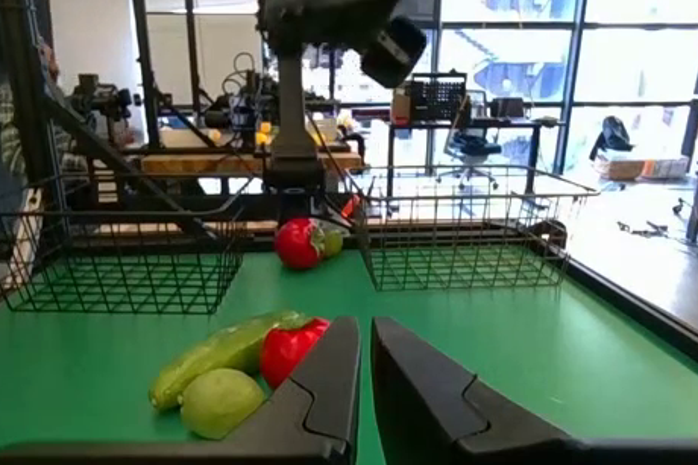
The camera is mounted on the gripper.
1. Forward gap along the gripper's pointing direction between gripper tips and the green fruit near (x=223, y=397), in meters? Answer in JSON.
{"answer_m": 0.201}
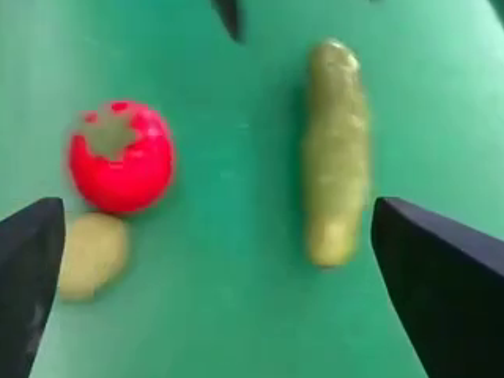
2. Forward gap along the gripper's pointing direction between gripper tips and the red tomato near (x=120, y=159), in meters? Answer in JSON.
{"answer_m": 0.184}
